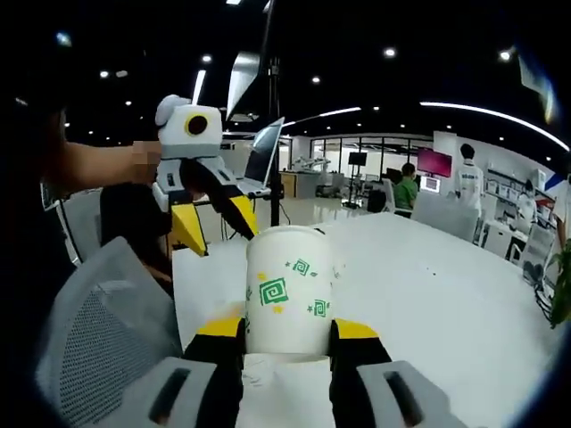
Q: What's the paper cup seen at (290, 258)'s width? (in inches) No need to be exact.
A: 2
